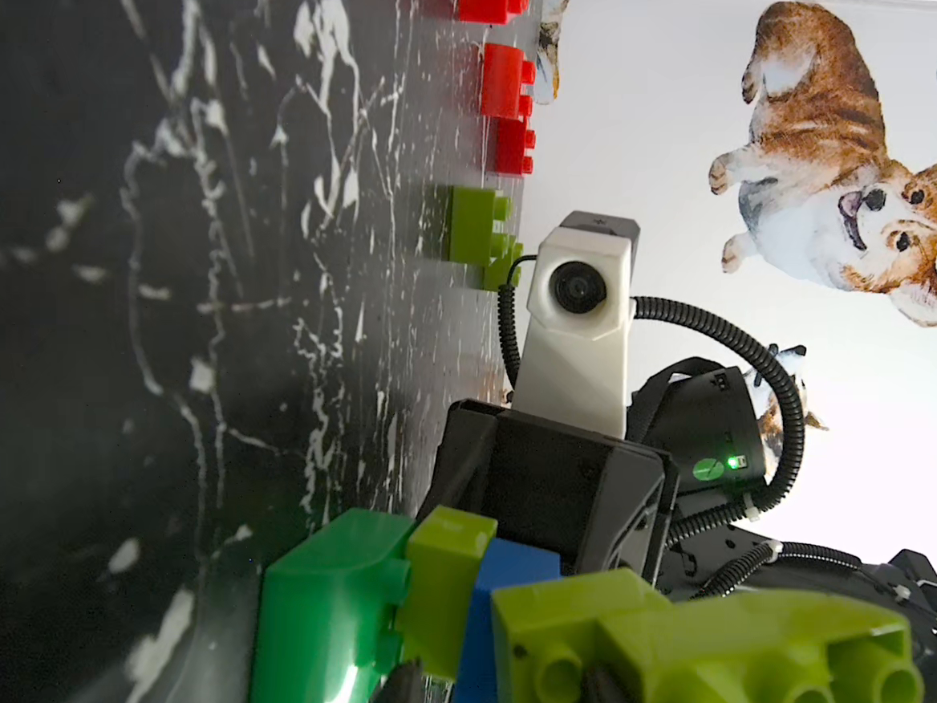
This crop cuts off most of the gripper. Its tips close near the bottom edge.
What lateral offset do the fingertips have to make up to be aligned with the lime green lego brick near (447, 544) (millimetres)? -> 13 mm to the left or so.
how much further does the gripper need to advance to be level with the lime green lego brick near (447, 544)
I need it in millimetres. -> The lime green lego brick near (447, 544) is 35 mm ahead.
